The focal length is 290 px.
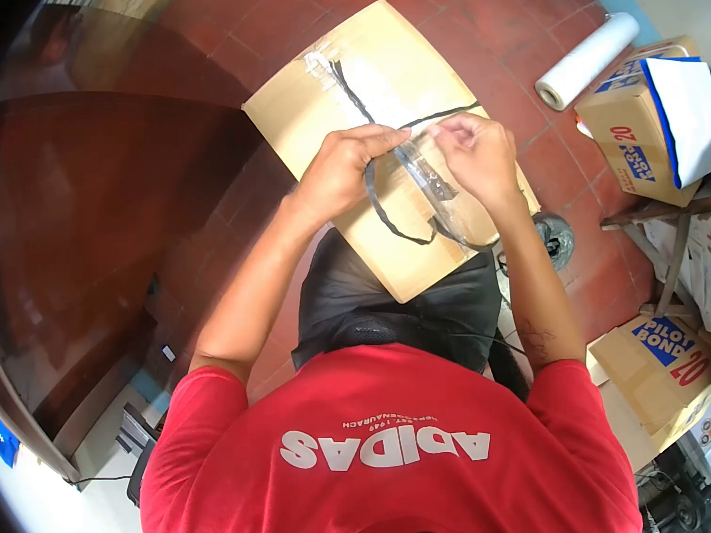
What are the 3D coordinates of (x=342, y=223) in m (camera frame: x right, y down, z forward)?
(-0.022, -0.070, 0.466)

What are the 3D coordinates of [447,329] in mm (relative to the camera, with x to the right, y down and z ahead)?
(156, 108, 468)

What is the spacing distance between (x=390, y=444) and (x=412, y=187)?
1.139 feet

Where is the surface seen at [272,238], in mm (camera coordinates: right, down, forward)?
(-88, -30, 298)

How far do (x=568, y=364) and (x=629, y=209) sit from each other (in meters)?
0.629

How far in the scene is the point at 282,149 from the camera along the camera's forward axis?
0.431m

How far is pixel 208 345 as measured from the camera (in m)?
0.293

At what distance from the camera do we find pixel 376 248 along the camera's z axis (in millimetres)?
460

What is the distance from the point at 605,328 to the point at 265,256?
3.517 ft

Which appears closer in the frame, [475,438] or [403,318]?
[475,438]

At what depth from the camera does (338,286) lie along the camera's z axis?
54.2 cm

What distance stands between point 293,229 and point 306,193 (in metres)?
0.039

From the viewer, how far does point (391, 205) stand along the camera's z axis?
430 mm

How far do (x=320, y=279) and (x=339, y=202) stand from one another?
0.288m

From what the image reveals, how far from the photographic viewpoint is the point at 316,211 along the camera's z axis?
291 millimetres

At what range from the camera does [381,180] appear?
42.0 cm

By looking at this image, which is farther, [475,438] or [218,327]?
[218,327]

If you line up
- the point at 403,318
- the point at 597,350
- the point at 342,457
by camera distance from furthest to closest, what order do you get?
the point at 597,350, the point at 403,318, the point at 342,457

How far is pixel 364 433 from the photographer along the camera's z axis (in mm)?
233

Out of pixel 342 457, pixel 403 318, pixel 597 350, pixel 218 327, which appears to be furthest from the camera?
pixel 597 350

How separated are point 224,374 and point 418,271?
0.326 m

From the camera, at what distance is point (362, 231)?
18.02 inches

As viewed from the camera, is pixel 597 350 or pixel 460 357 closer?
pixel 460 357
